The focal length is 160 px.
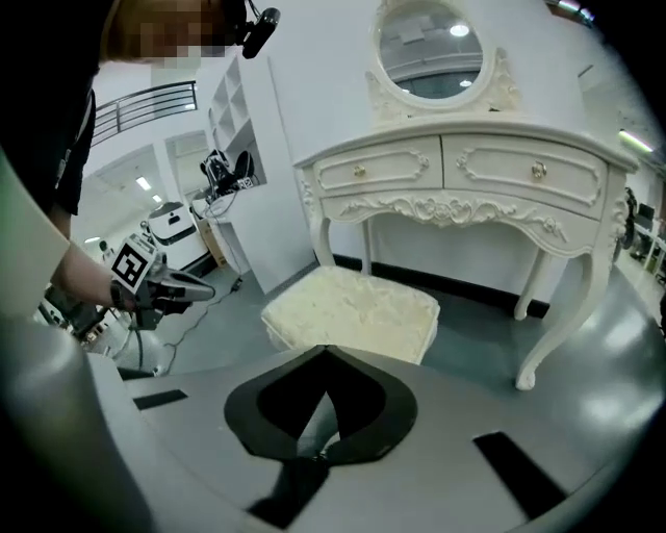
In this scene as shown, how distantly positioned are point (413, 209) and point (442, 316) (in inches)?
25.44

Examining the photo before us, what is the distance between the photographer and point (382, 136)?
0.314 meters

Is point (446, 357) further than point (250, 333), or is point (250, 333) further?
point (250, 333)

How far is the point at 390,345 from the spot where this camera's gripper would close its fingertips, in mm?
175

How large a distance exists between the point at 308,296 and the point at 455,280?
0.835 m

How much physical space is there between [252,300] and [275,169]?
3.513ft

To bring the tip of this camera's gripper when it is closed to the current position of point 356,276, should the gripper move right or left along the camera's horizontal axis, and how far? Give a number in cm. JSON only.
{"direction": "right", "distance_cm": 6.9}

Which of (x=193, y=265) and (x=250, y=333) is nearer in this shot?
(x=250, y=333)

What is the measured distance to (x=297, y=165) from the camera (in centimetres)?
53.3

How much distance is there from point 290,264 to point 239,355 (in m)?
0.817

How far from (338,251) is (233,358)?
109.4cm

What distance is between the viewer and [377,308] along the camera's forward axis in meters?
0.293

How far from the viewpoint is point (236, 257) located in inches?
59.61

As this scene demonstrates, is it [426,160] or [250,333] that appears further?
[250,333]

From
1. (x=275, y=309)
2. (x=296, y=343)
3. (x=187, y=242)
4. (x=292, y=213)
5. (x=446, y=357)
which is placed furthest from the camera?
(x=187, y=242)

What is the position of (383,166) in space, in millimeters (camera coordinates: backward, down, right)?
(-354, -254, 131)

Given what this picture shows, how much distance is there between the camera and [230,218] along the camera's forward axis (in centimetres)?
93.3

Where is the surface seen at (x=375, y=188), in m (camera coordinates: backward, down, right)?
(-0.400, -0.210, 0.118)

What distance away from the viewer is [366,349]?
23.2 cm

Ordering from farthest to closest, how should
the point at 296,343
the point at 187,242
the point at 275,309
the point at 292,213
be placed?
the point at 187,242, the point at 292,213, the point at 275,309, the point at 296,343

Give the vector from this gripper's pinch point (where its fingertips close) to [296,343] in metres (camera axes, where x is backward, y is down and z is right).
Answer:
(-0.171, 0.095, -0.062)

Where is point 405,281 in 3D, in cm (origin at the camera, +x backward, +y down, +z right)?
(-97.5, 10.8, 47.9)

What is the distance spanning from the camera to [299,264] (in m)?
1.427

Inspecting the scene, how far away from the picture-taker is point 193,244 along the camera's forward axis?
6.091 feet

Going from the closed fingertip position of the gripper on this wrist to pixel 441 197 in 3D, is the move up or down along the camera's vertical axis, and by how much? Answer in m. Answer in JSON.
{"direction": "up", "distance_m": 0.211}

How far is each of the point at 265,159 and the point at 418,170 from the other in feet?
3.600

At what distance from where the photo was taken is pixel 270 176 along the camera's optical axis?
1.032m
